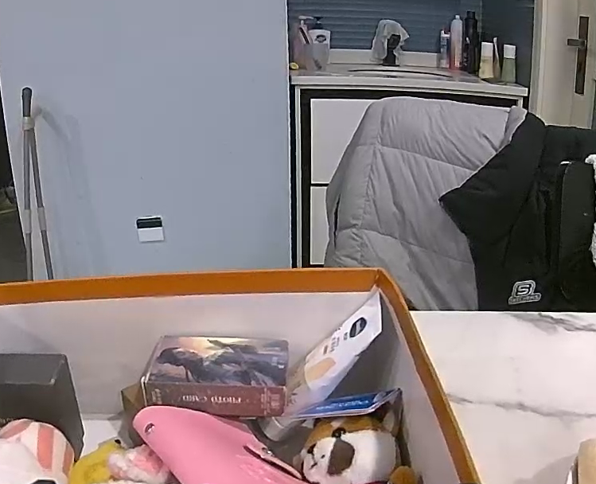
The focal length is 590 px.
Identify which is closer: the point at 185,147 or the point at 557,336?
the point at 557,336

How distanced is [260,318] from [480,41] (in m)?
2.090

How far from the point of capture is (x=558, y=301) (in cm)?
73.0

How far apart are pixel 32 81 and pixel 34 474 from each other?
1723 mm

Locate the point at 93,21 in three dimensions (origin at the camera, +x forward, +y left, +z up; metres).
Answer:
(1.669, 0.603, 0.695)

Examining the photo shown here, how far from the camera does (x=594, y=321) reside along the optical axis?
1.849 ft

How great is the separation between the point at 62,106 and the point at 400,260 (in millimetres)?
1303

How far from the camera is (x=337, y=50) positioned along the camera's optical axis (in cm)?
227.5

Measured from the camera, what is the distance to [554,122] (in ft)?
5.936

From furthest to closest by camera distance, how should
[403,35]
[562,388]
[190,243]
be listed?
[403,35], [190,243], [562,388]

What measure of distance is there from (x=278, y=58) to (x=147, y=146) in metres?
0.489

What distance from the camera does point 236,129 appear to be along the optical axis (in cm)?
183.8

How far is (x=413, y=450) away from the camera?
0.989ft

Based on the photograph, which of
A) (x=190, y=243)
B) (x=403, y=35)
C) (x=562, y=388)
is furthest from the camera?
(x=403, y=35)

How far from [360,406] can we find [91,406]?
20.9cm

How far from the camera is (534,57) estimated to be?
1.773m

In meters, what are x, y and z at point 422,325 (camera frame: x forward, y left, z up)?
(0.554, -0.118, -0.076)

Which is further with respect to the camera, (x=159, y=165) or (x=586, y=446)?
(x=159, y=165)

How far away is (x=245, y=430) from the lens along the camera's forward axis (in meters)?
0.355

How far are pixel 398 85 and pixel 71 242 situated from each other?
119.4cm

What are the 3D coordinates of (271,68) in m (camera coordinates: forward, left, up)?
(1.772, 0.073, 0.533)

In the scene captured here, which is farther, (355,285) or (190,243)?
(190,243)

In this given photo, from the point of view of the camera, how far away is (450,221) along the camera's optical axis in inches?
35.16
